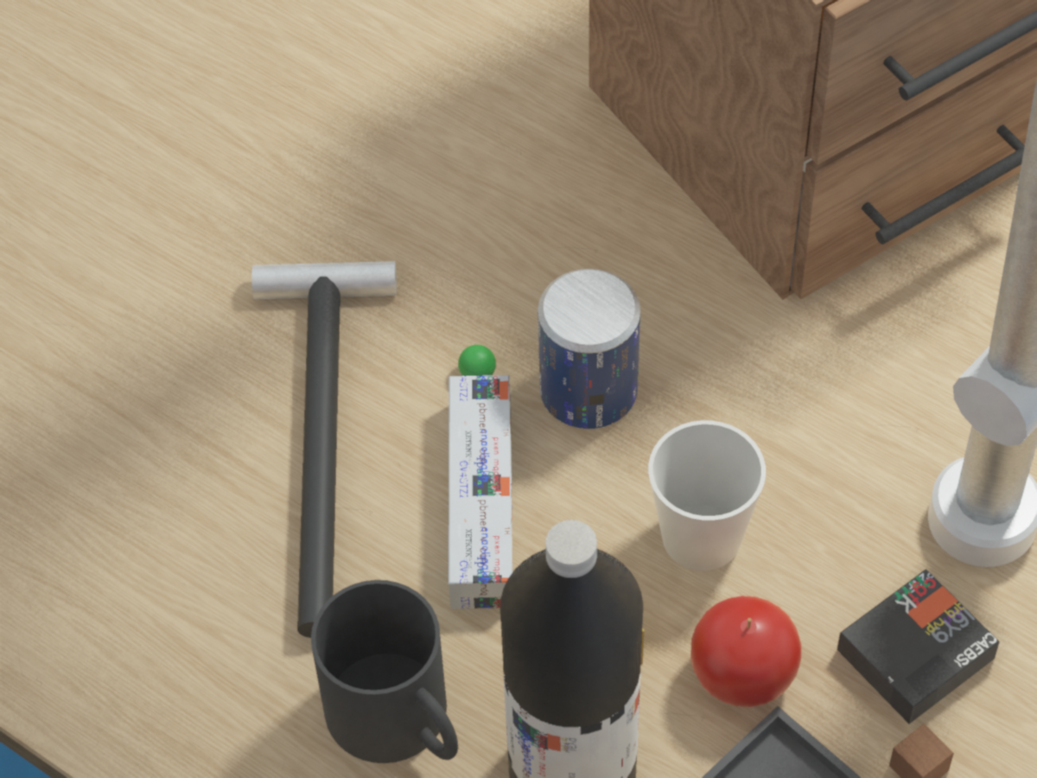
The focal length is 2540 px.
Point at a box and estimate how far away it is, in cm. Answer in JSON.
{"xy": [917, 646], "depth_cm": 176.8}
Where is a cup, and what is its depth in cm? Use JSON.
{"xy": [705, 487], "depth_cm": 184.8}
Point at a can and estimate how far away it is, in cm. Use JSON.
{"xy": [588, 348], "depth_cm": 181.5}
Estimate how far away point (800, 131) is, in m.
1.799
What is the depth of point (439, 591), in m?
1.831
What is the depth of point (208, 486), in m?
1.884
